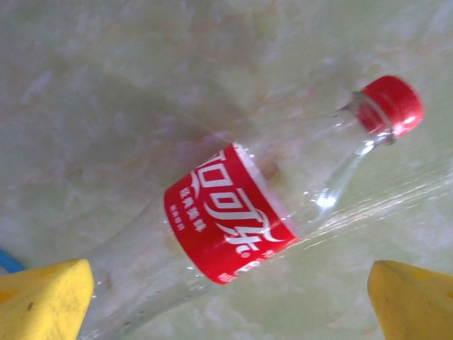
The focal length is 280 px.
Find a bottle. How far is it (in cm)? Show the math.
Pixel: (239, 209)
Edge pixels: (213, 156), (270, 256)
Size in pixels = √((270 - 213)² + (256 - 156)²) = 115 px
Actual size ≈ 5.4 cm
Depth = focal length · actual size / size in pixels = 280 · 5.4 / 115 = 13.1 cm
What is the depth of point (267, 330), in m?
0.199
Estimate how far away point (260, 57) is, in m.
0.170
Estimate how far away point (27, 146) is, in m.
0.191
